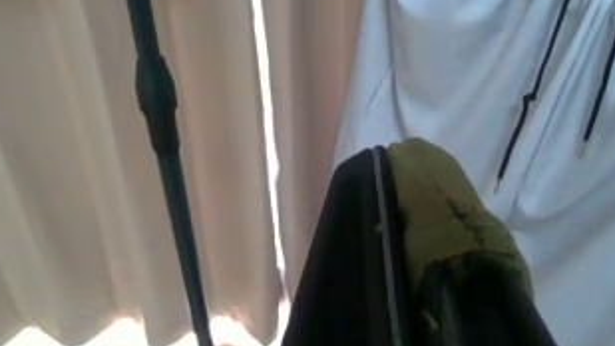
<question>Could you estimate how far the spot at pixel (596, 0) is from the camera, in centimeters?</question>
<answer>50.8cm.</answer>
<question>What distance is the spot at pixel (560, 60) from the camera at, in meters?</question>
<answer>0.555m.</answer>
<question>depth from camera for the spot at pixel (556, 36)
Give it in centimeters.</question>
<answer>55.2cm.</answer>
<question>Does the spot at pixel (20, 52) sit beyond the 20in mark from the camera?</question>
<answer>Yes.</answer>
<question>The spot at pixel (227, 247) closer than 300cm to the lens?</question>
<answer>Yes.</answer>
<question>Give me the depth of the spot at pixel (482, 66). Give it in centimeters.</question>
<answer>64.2cm.</answer>
